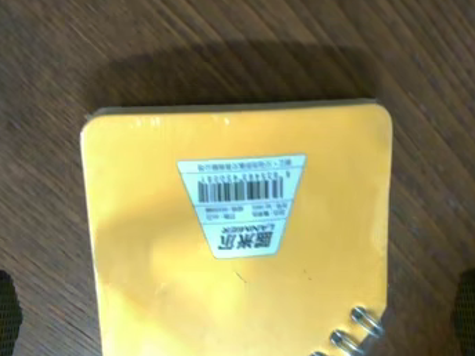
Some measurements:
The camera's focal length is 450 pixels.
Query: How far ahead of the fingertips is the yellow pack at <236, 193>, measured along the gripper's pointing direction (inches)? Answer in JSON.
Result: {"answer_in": 1.0}
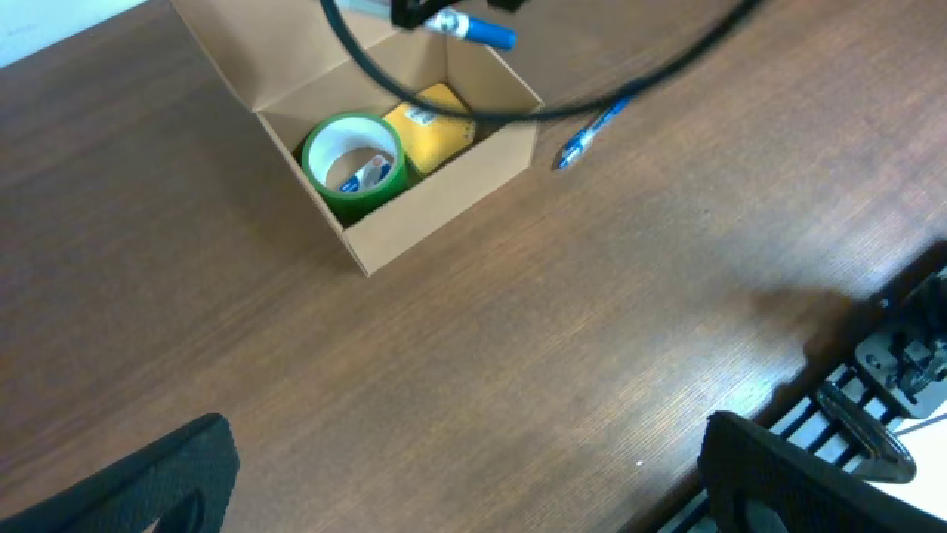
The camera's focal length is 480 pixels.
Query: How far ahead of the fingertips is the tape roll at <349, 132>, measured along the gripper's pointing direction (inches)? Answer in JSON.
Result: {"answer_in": 15.4}
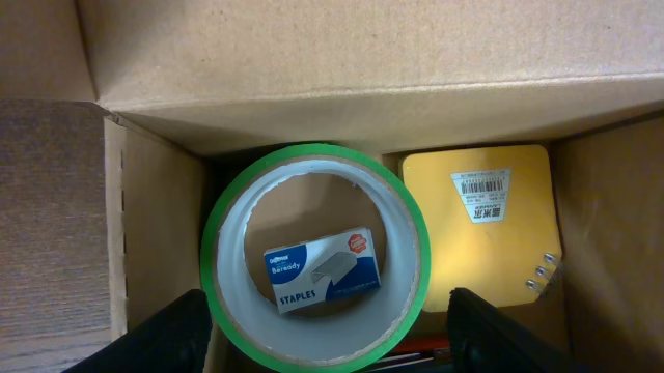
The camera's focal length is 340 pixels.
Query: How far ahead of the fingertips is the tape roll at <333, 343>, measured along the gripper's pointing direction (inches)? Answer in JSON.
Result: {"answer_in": 1.0}
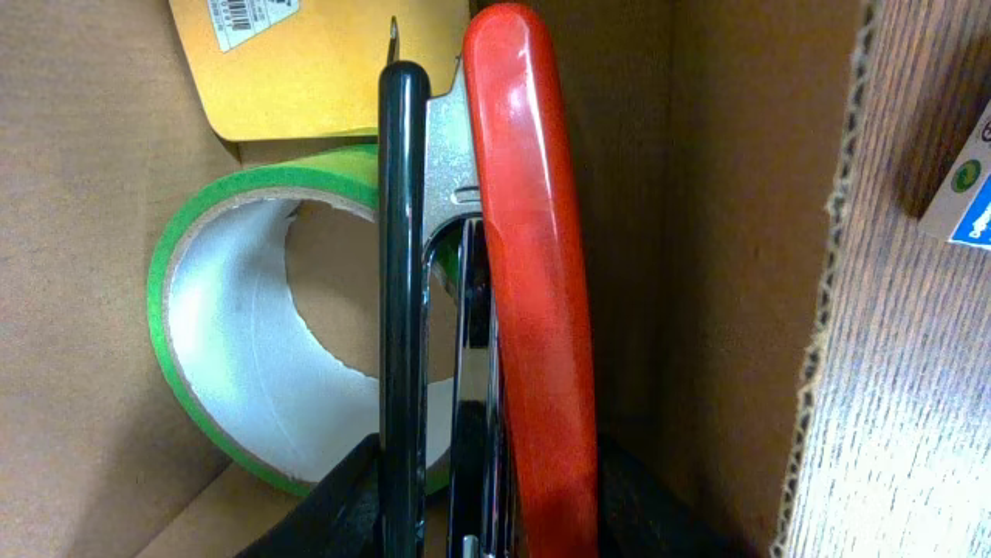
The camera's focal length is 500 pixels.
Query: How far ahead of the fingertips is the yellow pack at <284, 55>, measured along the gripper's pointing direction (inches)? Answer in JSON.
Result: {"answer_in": 2.8}
